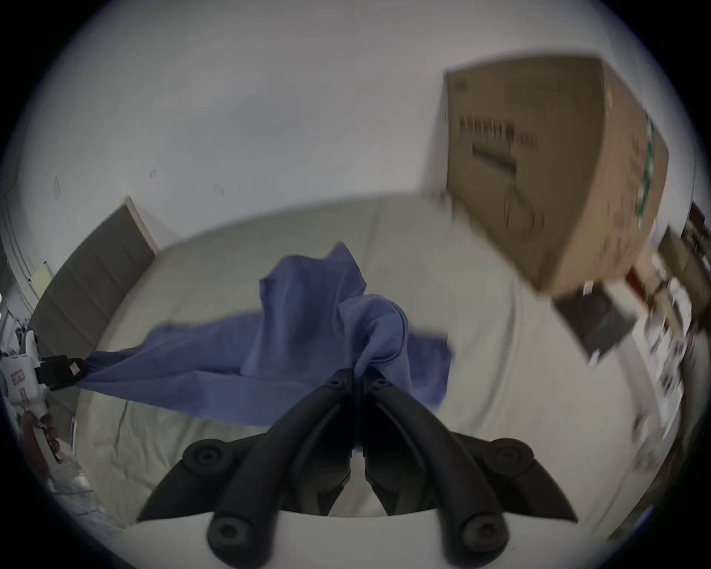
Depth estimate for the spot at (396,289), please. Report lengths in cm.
38.2 centimetres
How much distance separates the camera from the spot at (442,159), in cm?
67.3 centimetres
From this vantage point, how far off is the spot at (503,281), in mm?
362 millimetres
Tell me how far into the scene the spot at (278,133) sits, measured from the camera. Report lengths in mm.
584 millimetres
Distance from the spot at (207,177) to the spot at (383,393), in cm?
97.8 centimetres
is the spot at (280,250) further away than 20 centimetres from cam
yep
